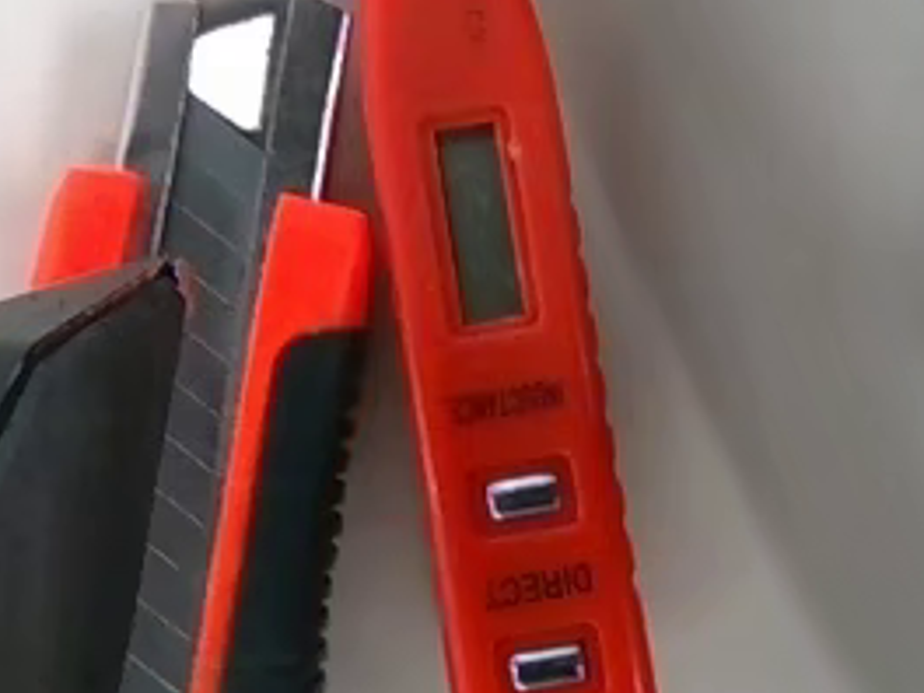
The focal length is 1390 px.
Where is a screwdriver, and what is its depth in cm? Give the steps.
Pixel: (547, 645)
Opposite edges: (366, 111), (550, 83)
Size in pixels = sqrt((550 - 366)^2 + (111 - 83)^2) = 186 px
Physical size: about 1.6 cm
Distance = focal length * physical size / size in pixels = 1390 * 1.6 / 186 = 12.0 cm
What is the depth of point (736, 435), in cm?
13.1
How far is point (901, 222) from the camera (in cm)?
13.2
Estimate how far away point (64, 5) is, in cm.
13.4
